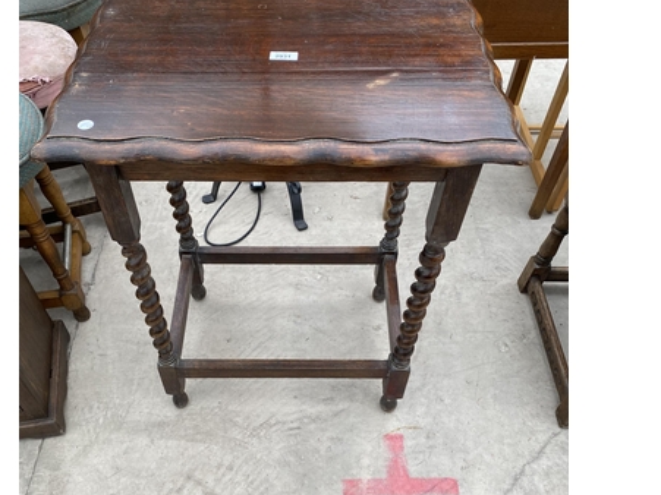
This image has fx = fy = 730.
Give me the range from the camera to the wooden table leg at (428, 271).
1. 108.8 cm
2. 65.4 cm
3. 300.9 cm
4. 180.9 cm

1

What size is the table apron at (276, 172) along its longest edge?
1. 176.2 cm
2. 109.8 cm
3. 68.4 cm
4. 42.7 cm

4

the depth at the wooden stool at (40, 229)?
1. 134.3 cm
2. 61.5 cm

1

